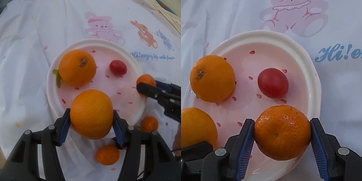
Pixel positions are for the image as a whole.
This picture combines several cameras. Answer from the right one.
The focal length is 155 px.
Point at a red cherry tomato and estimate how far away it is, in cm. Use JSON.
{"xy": [273, 82], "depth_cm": 16.4}
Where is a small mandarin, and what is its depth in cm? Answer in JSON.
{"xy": [283, 132], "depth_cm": 10.0}
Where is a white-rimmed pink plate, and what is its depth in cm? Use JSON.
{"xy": [311, 72], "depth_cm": 15.1}
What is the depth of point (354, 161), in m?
0.065
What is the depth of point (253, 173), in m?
0.143
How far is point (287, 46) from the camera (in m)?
0.177
